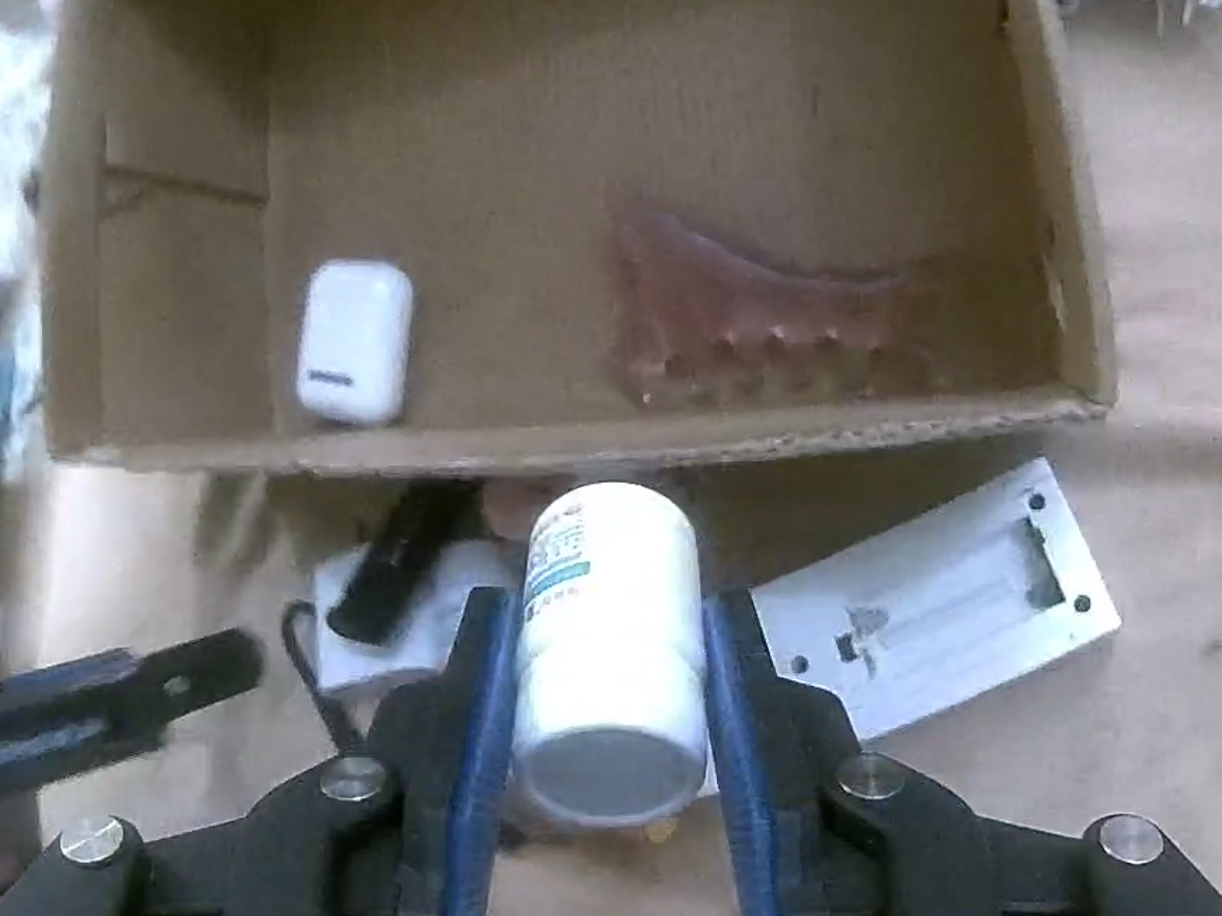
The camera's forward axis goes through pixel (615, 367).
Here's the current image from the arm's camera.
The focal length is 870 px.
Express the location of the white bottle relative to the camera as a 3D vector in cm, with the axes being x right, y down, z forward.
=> 0.0, 3.1, 10.3
